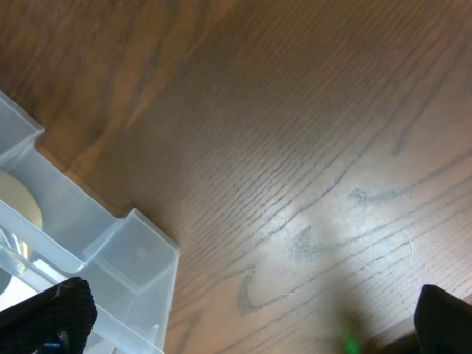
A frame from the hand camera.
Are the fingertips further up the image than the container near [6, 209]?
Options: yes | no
no

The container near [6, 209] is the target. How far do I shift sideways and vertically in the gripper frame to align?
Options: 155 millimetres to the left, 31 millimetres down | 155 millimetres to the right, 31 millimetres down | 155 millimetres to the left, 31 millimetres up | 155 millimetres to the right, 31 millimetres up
155 millimetres to the left, 31 millimetres down

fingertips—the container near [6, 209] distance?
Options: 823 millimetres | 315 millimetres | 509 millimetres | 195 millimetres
195 millimetres

